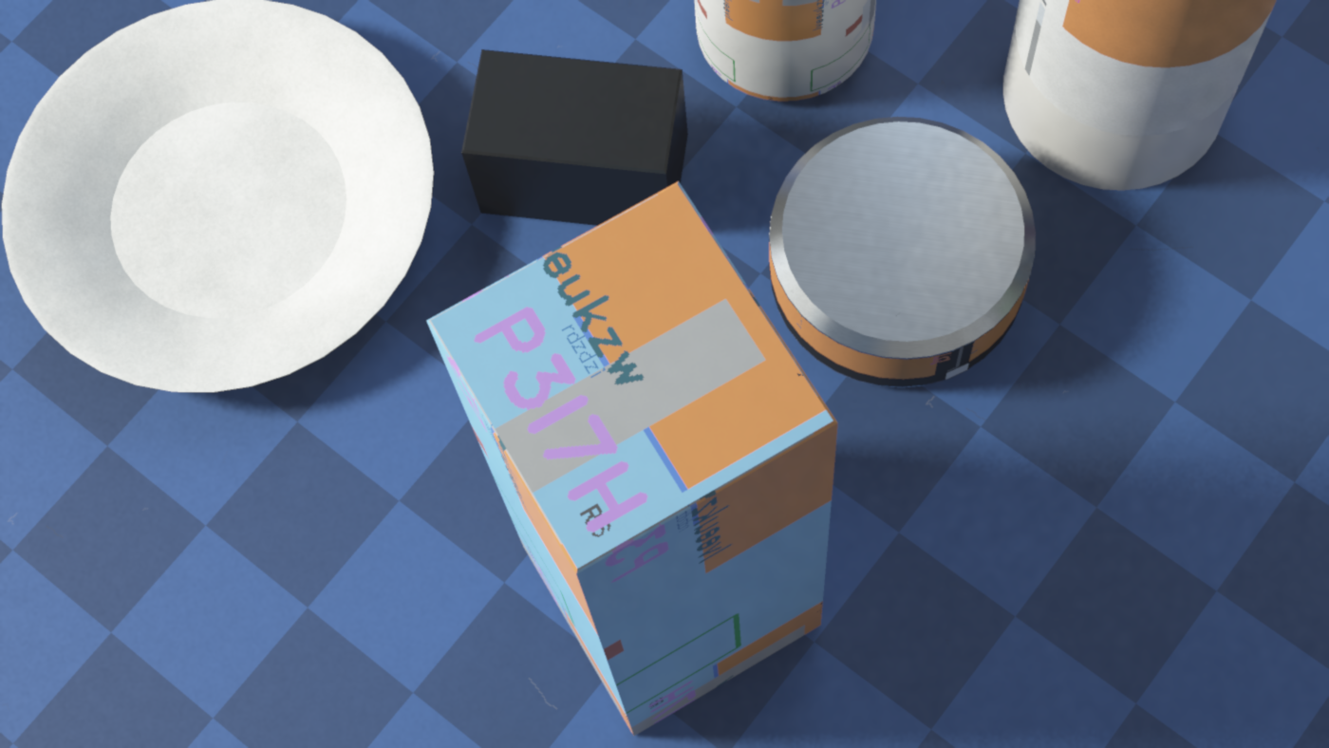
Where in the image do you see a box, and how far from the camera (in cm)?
(651, 451), 45.8 cm

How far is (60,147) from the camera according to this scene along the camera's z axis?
2.292 feet

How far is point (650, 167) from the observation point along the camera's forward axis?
2.125 feet

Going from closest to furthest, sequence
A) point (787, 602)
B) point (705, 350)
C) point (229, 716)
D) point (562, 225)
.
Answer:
point (705, 350) < point (787, 602) < point (229, 716) < point (562, 225)

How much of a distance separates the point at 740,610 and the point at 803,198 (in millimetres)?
153

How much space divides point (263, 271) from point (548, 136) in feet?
0.371

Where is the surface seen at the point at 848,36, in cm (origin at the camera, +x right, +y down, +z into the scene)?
(6.1, -11.2, 67.4)

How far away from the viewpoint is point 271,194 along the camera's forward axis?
70.0 cm

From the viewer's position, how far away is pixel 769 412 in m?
0.460

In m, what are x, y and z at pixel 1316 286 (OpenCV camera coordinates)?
(0.215, -0.029, 0.672)

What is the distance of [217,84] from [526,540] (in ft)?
0.713

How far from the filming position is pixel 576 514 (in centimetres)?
45.4

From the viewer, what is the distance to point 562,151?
651mm

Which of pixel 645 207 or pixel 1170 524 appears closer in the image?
pixel 645 207

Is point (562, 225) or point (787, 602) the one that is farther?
point (562, 225)

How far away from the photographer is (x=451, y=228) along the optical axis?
69.6 centimetres

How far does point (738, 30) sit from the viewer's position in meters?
0.664
